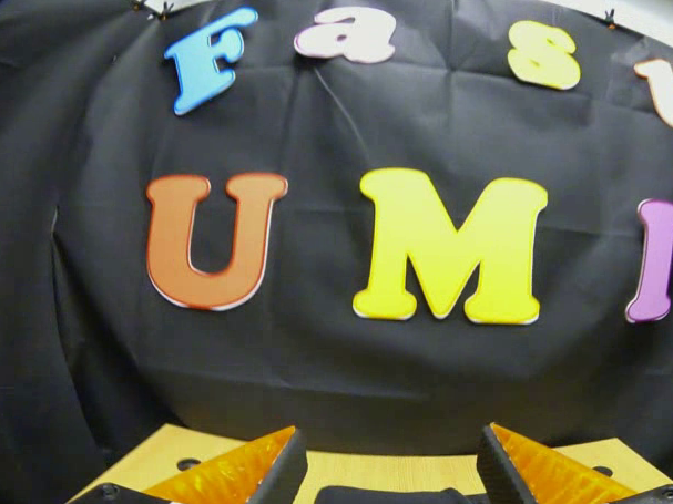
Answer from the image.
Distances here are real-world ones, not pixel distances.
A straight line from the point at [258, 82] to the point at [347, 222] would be 262 mm long.
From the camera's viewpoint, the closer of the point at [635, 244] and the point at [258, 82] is the point at [635, 244].
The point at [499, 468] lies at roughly 95 mm from the camera.
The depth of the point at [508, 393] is 377 mm.
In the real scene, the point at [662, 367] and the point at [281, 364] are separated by 516 mm, point to point.
